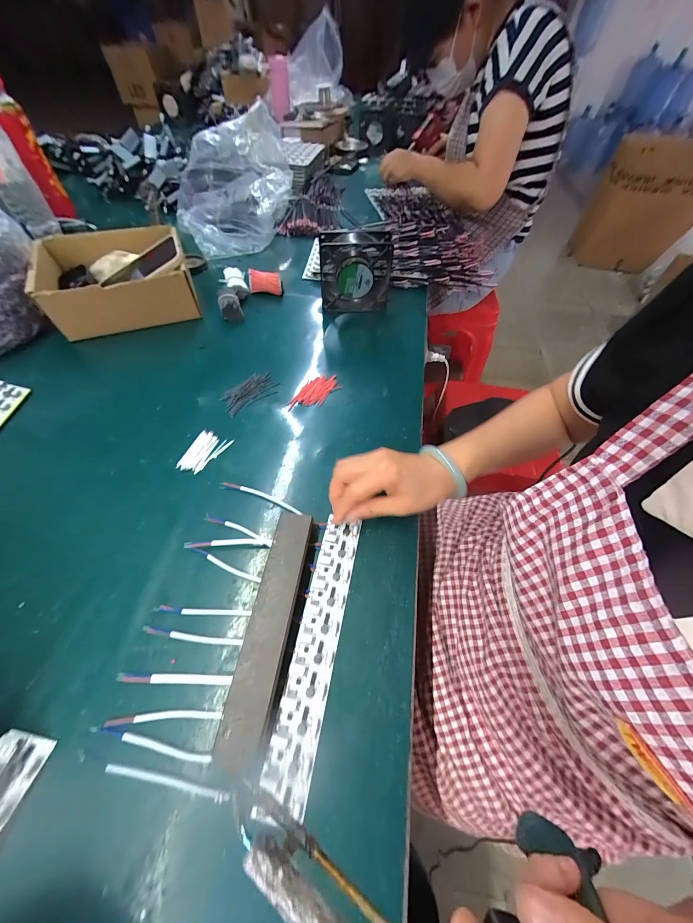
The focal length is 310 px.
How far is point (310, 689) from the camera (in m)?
0.288
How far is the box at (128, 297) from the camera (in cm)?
53.4
